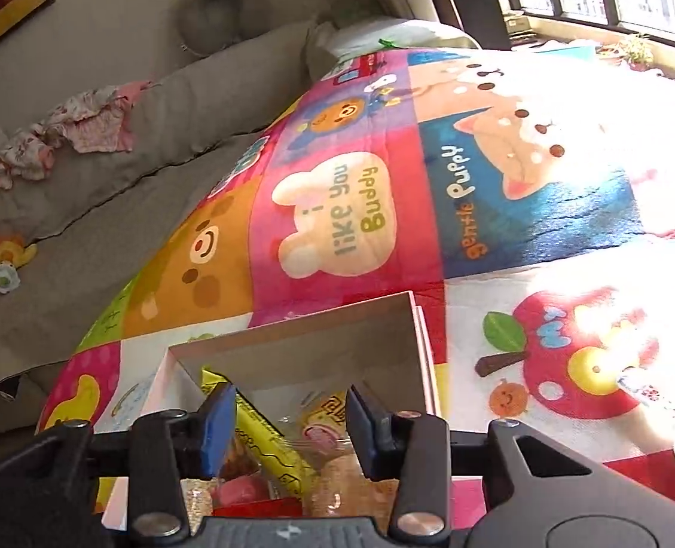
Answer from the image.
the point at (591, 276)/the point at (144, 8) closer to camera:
The point at (591, 276)
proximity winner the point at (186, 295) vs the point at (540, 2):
The point at (186, 295)
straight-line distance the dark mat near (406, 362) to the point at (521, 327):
Can't see any dark mat
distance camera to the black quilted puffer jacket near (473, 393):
Not in frame
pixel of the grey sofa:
(43, 219)
